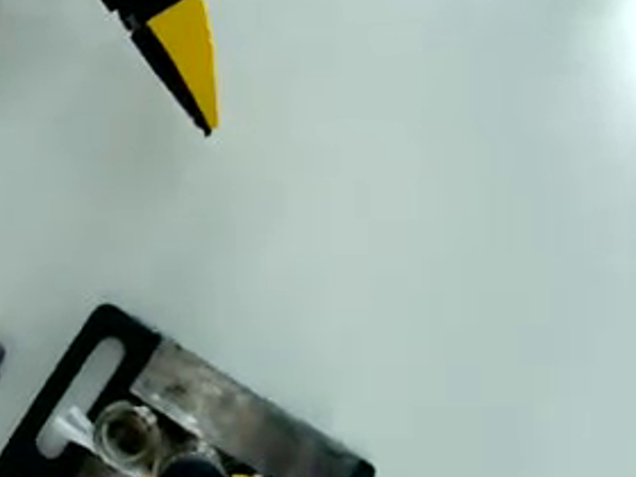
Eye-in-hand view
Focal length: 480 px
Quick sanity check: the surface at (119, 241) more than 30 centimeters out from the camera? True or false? false
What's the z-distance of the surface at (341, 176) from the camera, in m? 0.23 meters, roughly.
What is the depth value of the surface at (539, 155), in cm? Close to 28 centimeters.
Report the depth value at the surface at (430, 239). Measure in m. I'd estimate 0.24 meters.
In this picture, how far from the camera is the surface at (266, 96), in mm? The depth is 228 millimeters.
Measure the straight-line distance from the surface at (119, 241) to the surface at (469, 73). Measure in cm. About 23 centimeters, straight-line.
